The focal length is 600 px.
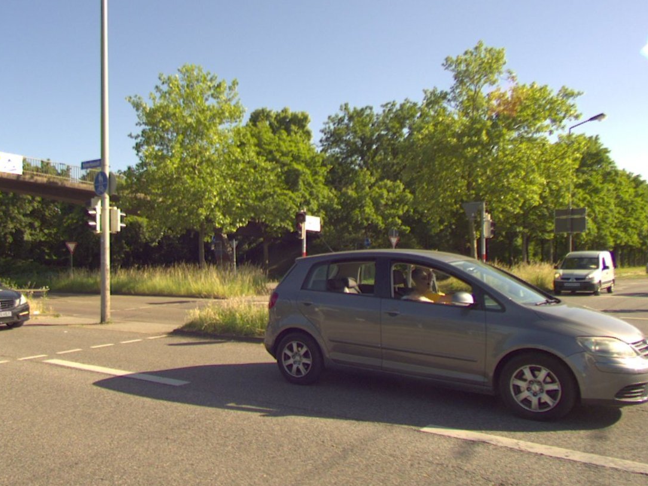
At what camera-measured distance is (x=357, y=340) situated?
263 inches

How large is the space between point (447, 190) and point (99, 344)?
2292 centimetres

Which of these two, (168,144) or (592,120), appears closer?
(168,144)

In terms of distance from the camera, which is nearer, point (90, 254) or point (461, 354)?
point (461, 354)

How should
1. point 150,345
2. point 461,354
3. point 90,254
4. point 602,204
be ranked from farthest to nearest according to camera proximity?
point 602,204
point 90,254
point 150,345
point 461,354

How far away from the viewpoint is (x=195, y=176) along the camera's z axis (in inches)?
1141

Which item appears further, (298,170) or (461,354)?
(298,170)

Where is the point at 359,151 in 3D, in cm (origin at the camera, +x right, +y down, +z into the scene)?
(284, -742, 5152)

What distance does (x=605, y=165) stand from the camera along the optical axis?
6014 cm

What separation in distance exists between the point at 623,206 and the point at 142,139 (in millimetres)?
55131

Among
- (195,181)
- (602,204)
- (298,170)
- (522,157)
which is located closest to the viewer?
(195,181)

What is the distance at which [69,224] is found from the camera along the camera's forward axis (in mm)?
43447

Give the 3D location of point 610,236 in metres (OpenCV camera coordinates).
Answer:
(25.12, -0.55, 58.33)

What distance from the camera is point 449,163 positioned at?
104 feet

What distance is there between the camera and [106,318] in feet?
52.8

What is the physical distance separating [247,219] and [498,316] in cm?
2254

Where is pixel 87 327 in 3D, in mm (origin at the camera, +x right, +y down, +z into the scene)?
(-5719, 1982, 13748)

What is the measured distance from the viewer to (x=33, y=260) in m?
51.2

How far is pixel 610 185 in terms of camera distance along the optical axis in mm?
60764

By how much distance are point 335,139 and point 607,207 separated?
3131 cm

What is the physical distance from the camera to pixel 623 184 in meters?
67.7

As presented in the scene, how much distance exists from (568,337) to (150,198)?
2611 centimetres

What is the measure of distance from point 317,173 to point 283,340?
3597cm
